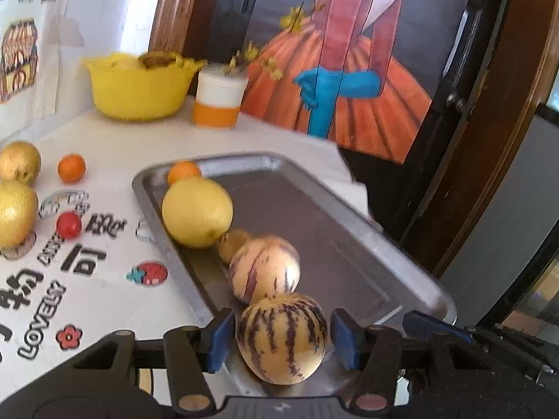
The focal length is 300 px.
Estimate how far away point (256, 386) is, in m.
0.15
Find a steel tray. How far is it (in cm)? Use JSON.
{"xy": [351, 267], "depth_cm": 26.8}
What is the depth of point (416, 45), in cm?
68.3
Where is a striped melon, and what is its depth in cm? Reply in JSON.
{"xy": [281, 335], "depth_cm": 13.2}
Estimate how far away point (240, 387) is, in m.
0.15
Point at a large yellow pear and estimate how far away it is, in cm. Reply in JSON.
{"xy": [197, 208], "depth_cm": 21.8}
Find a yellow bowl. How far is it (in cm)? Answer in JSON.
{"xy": [127, 90], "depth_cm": 36.5}
